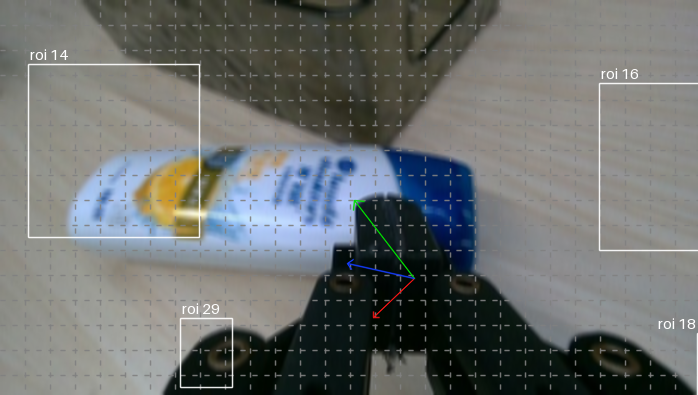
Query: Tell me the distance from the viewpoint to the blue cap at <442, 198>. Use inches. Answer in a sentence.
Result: Measured from the camera, the blue cap at <442, 198> is 4.5 in away.
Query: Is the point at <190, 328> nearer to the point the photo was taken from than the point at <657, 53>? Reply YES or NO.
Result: YES
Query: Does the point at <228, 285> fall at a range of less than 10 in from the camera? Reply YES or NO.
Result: YES
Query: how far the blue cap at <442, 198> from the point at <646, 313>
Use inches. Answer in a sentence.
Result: Measured in 3D, the distance from the blue cap at <442, 198> to the point at <646, 313> is 3.3 in.
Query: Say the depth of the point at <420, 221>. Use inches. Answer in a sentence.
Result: The distance between the camera and the point at <420, 221> comes out to 3.4 in.
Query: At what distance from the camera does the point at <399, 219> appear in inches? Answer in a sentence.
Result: In camera coordinates, the point at <399, 219> has a depth of 3.4 in.
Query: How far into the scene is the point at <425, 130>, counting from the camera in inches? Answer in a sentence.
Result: Relative to the camera, the point at <425, 130> sits at a depth of 7.3 in.
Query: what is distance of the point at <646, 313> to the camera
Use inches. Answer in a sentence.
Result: From the viewpoint of this photo, the point at <646, 313> is 4.8 in away.
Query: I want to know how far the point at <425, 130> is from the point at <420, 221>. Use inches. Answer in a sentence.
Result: The estimated distance from the point at <420, 221> to the point at <425, 130> is 4.3 in.
